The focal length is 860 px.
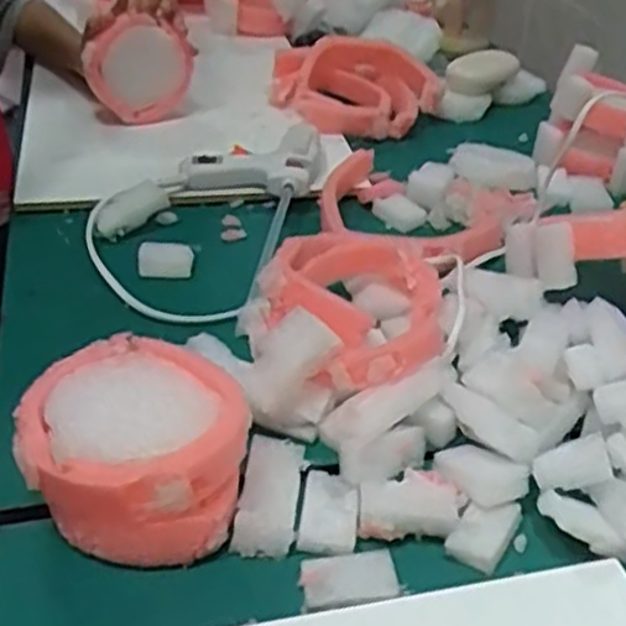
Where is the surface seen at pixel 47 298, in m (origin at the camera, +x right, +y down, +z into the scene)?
(-0.183, -0.010, 0.596)

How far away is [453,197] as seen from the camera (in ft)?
2.333

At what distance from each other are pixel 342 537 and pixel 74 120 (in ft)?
1.819

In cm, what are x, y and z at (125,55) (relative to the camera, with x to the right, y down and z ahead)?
(-17.5, -24.2, 79.6)

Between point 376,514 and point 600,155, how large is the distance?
1.537 ft

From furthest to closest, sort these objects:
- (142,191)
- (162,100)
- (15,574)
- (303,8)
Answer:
(303,8), (162,100), (142,191), (15,574)

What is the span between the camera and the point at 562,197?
29.11 inches

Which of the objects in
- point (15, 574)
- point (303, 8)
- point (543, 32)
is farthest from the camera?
point (543, 32)

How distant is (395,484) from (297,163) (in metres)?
0.358

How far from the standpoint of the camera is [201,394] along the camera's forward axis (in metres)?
0.446

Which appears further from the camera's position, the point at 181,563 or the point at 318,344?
the point at 318,344

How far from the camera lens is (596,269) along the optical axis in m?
0.717

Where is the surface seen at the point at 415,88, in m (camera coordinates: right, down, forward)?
(0.104, -0.229, 0.860)

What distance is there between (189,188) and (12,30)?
1.143 ft

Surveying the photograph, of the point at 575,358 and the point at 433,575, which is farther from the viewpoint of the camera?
the point at 575,358

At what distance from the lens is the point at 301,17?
1047 mm

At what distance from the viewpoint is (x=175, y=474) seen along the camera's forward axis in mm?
404

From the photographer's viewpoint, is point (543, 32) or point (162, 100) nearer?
point (162, 100)

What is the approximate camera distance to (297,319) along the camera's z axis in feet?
1.589

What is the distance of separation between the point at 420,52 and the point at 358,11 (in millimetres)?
130

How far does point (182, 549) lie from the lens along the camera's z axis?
42.6cm

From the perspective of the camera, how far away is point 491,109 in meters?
0.926

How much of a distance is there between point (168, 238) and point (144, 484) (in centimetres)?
30.6
